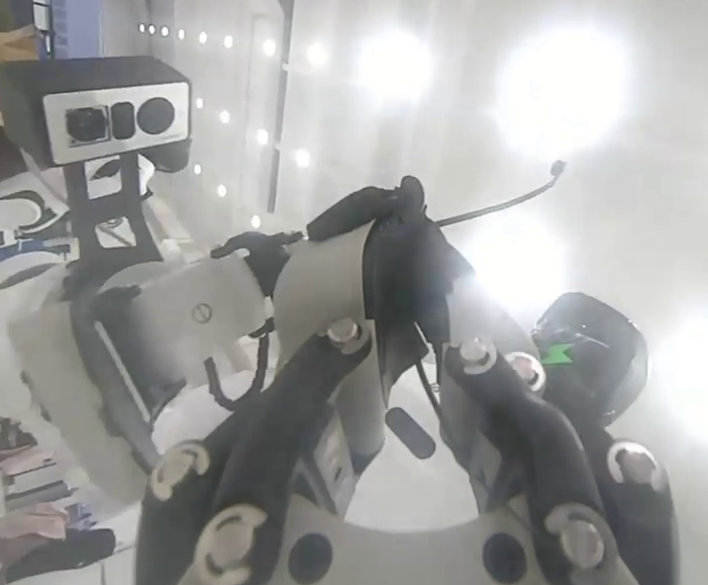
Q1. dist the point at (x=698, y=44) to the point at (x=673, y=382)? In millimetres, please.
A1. 2501 millimetres

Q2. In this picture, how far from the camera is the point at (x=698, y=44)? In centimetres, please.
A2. 263.2 centimetres

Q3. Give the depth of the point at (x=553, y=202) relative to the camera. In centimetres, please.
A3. 380.9 centimetres

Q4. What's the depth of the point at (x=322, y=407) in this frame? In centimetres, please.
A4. 8.8 centimetres

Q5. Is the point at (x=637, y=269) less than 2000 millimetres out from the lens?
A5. No

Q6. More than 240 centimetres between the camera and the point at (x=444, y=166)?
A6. Yes

